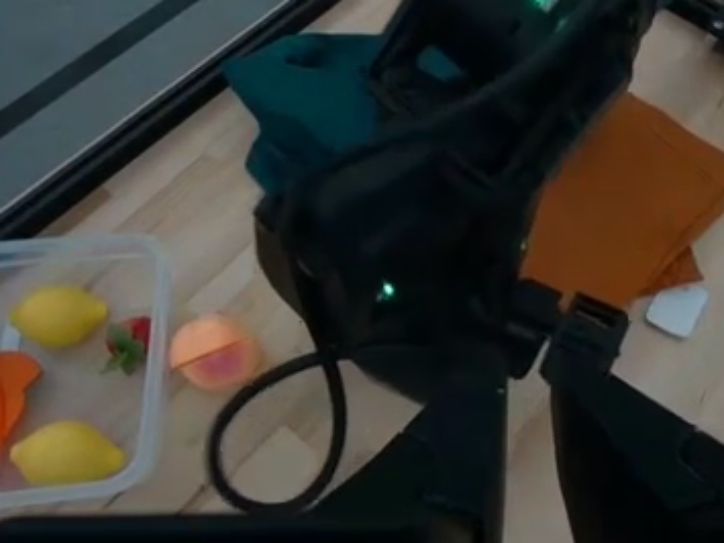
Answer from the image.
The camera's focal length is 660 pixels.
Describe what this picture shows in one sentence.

A black robot arm with a looped cable reaches over a wooden table that holds a clear plastic container of lemons and a strawberry, a round pink-orange item beside it, and teal and orange cloths.

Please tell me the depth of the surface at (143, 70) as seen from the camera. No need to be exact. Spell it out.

one hundred eighty-six centimetres

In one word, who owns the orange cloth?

Unknown

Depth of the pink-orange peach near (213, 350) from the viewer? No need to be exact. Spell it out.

forty-six centimetres

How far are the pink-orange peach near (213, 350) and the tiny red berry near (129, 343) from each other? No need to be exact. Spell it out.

eight centimetres

